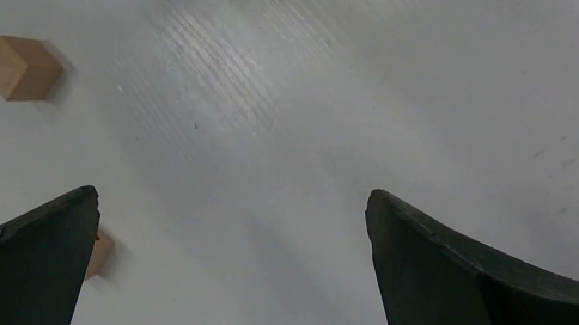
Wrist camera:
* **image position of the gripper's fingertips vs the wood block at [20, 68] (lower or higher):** lower
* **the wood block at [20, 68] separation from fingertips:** 0.198 m
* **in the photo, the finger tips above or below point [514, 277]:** above
